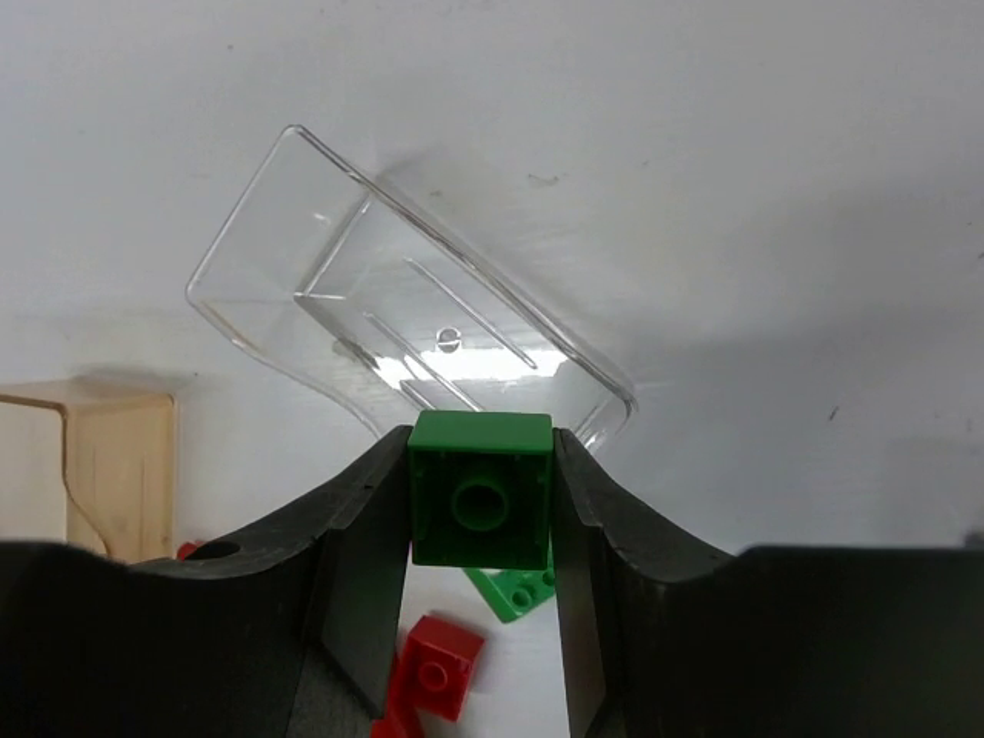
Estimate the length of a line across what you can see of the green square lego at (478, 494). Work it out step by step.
Actual size ~ 3.5 cm
Edges: (475, 566), (482, 412)
Size in the image = sqrt((482 - 475)**2 + (566 - 412)**2) = 154 px
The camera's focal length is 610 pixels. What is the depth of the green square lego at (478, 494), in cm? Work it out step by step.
Distance from the camera = focal length * actual size / size in the image = 610 * 3.5 / 154 = 13.9 cm
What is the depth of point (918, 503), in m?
0.231
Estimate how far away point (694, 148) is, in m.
0.241
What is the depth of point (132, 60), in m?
0.301
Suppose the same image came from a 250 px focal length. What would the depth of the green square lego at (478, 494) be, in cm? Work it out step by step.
Distance from the camera = focal length * actual size / size in the image = 250 * 3.5 / 154 = 5.7 cm
